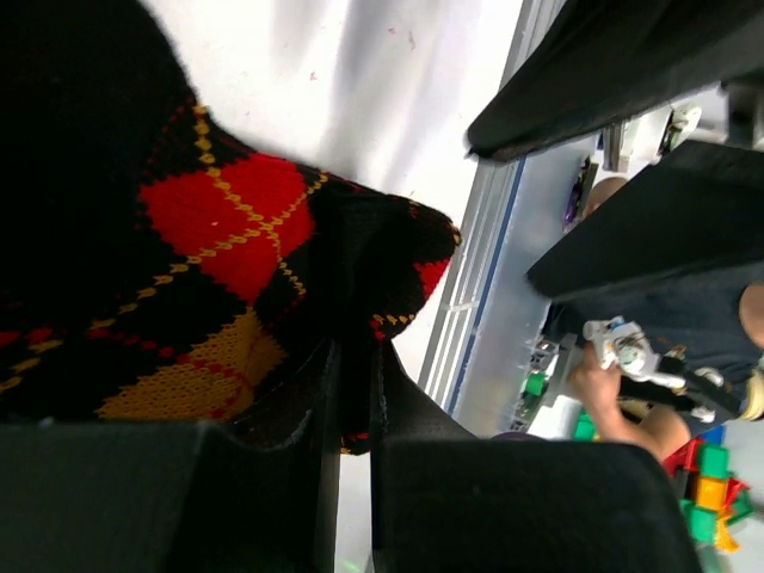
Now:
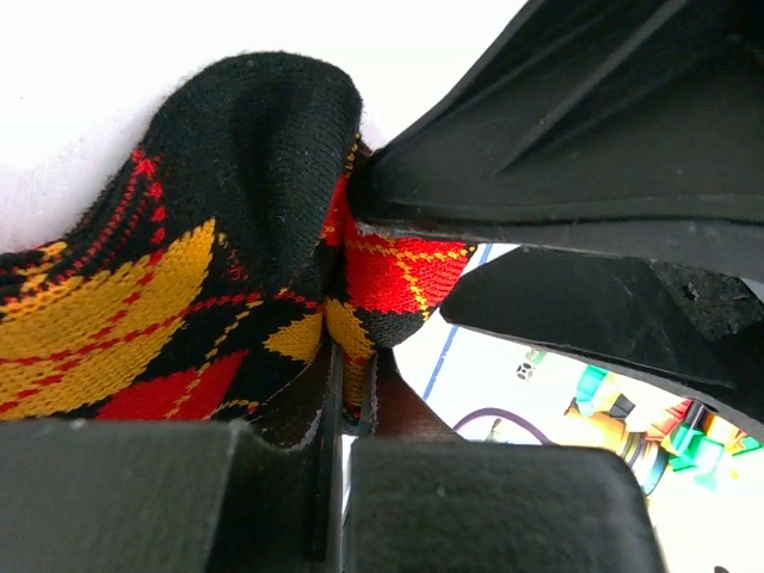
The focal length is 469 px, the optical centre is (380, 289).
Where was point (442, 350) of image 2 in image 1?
[462, 363]
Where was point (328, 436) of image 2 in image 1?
on the gripper
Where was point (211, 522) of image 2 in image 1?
on the gripper
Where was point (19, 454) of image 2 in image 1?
on the gripper
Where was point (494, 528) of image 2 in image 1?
on the gripper
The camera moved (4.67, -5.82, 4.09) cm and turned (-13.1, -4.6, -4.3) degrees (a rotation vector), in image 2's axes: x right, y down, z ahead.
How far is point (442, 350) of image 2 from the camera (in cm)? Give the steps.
In image 1: (462, 363)
Lens distortion: small
Without the rotation = (462, 363) rotated by (13.1, 4.6, 4.3) degrees = (499, 263)
Disparity in y = 263 - 350 = -87 px
Pixels from centre = 263 - 289 = -26 px
Depth = (focal length × move down - pixels from centre × move ahead) / disparity = (469 × (-5.82) - (-26) × 4.09) / (-87) = (-2729.58 - (-106.34)) / (-87) = -2623.24 / (-87) = 30.2 cm
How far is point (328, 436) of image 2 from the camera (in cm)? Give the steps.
In image 1: it moves with the camera, so can't triangulate
Depth ≈ 7.1 cm
